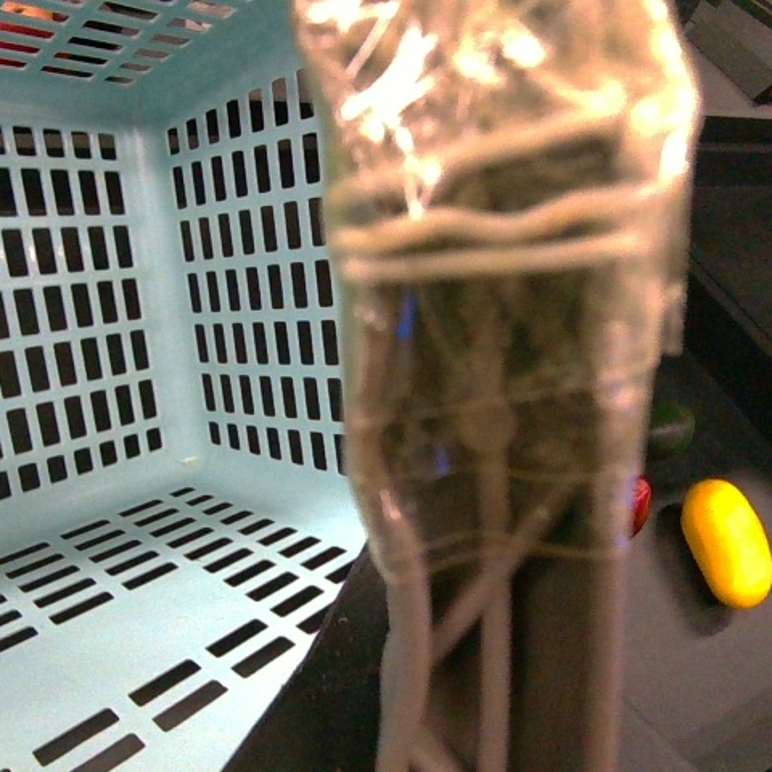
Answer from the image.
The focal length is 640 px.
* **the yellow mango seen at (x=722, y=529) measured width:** 2.8in
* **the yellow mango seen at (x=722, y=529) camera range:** 24.8in
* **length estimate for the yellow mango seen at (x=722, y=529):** 4.9in
